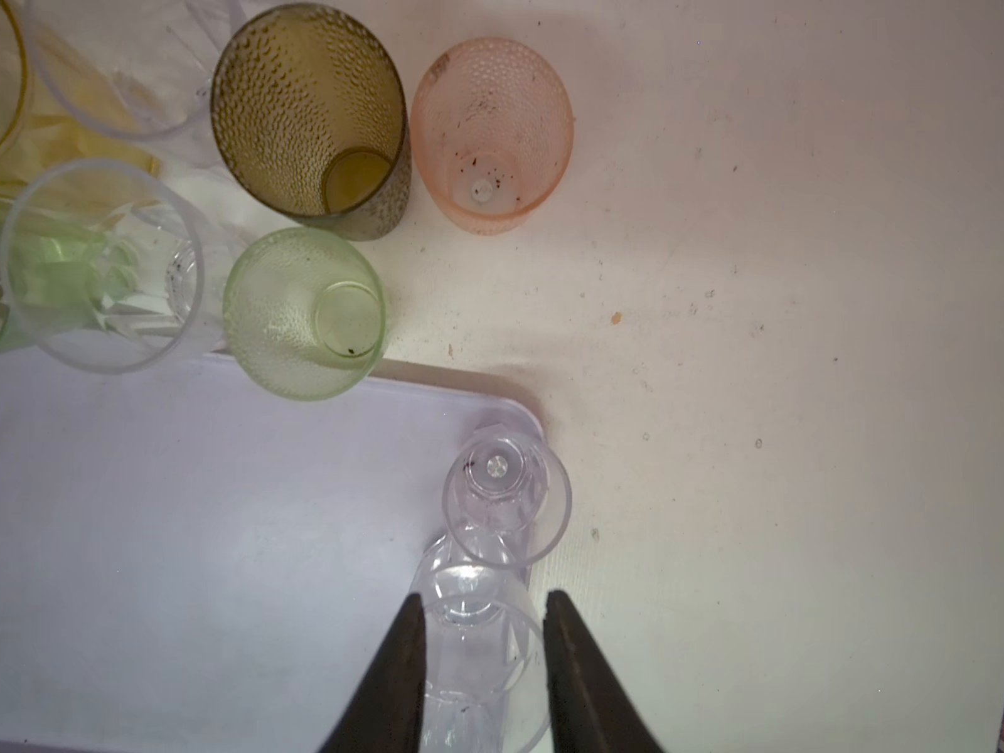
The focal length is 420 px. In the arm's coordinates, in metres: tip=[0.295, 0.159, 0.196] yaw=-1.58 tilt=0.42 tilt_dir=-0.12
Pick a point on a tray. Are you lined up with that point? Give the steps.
Tray: pixel (174, 531)
Where the gripper would land: (473, 444)
Error right in the image ≈ -0.198 m
Error up in the image ≈ -0.055 m
Image right, in the arm's axes = (cos(yaw), sin(yaw)) = (cos(-1.58), sin(-1.58)) = (-0.009, -1.000)
Image up, in the arm's axes = (-sin(yaw), cos(yaw)) = (1.000, -0.009)
Move = error right · image right + error up · image up = -0.198 · (-0.009, -1.000) + (-0.055) · (1.000, -0.009) = (-0.053, 0.198) m
Target = tip + move = (0.295, 0.159) + (-0.053, 0.198) = (0.242, 0.357) m
Distance to move = √((-0.053)² + 0.198²) = 0.205 m
Lined up (within 0.02 m)? 0.205 ≥ 0.02, so no
